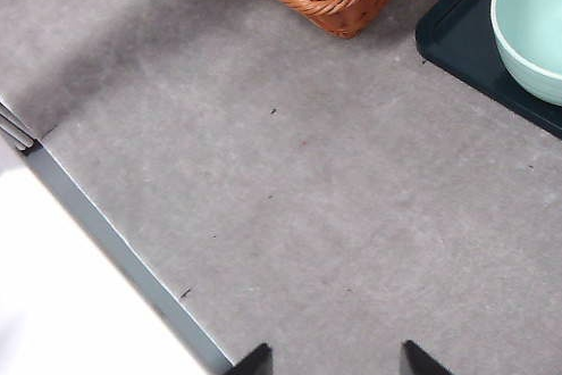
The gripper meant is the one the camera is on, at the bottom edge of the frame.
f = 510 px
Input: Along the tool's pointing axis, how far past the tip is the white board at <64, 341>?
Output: 0.204 meters
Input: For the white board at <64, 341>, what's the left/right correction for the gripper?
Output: 0.188 meters to the left
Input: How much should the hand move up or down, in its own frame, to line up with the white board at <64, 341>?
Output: 0.125 meters down
